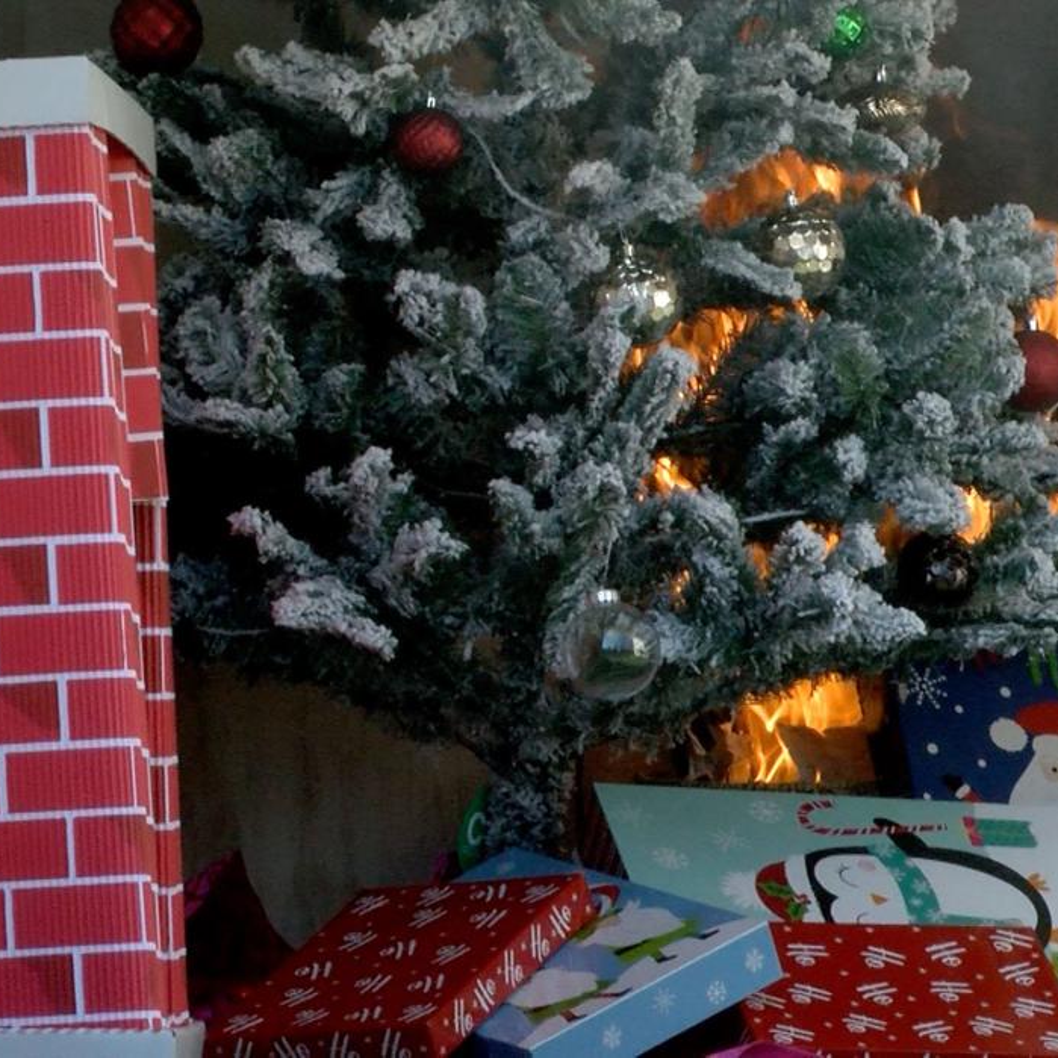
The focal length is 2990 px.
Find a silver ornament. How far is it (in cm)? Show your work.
Location: (612, 648)
Edge pixels: (609, 591), (613, 700)
Span in the image = √((613 − 609)² + (700 − 591)²) = 109 px
True span ≈ 8.4 cm
Distance = focal length × true span ÷ span in the image = 2990 × 8.4 ÷ 109 = 230.4 cm
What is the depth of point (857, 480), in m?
2.463
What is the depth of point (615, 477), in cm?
234.6
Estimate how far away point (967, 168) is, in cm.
317.7
